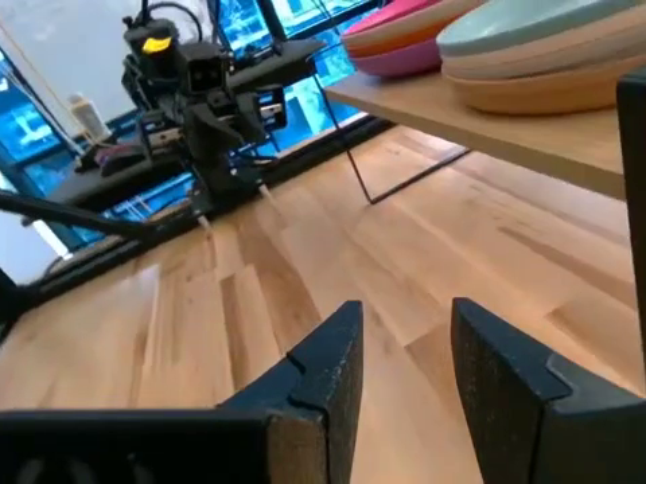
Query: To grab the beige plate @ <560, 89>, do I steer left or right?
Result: right
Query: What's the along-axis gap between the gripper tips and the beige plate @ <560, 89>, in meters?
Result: 0.100 m
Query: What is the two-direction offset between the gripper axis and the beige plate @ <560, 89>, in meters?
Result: 0.071 m right; 0.052 m up
